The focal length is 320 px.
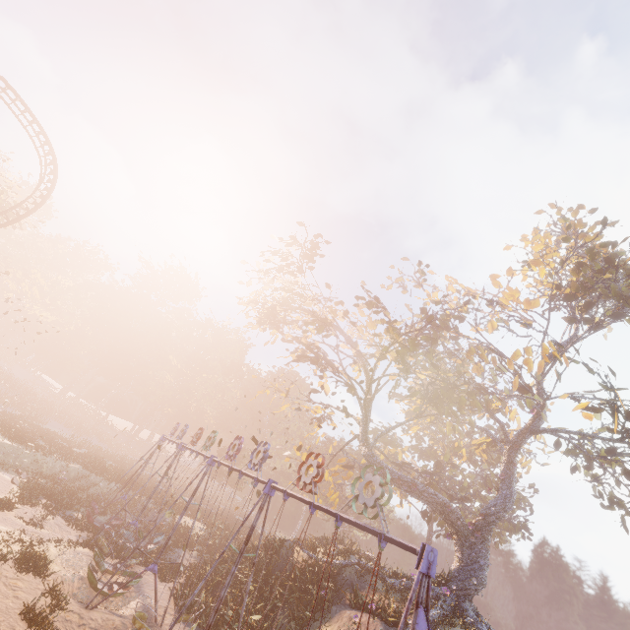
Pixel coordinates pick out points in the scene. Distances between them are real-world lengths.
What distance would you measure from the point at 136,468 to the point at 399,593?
39.5m

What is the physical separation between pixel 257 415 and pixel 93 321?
44813 mm

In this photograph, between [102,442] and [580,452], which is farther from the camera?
[102,442]

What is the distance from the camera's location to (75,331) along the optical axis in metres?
73.5

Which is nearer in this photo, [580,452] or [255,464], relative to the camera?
[255,464]

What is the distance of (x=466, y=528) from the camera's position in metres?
19.4

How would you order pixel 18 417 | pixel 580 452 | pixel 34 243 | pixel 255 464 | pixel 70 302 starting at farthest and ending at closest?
pixel 70 302 > pixel 34 243 > pixel 18 417 > pixel 580 452 > pixel 255 464

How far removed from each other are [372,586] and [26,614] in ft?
49.1

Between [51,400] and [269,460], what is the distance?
42.4 meters

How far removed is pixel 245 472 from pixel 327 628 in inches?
336

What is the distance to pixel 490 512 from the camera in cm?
1903

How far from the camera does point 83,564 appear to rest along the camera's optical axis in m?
14.9

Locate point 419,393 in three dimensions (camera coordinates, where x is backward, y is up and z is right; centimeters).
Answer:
(-2305, -573, 767)

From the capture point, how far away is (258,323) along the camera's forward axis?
1223 inches

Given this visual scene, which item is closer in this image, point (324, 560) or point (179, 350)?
point (324, 560)

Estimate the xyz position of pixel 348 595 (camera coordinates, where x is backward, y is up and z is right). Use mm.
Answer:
(-16391, -14572, 1767)

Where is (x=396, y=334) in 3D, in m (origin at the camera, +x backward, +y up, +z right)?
(-18.28, -1.11, 4.71)

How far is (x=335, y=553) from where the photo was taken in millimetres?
20688

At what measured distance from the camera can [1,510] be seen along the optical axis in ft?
51.2

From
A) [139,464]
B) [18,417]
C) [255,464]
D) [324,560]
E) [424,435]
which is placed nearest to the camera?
[255,464]

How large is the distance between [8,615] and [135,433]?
71963 millimetres

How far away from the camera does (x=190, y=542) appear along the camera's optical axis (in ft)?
81.9

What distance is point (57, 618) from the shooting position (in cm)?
1032
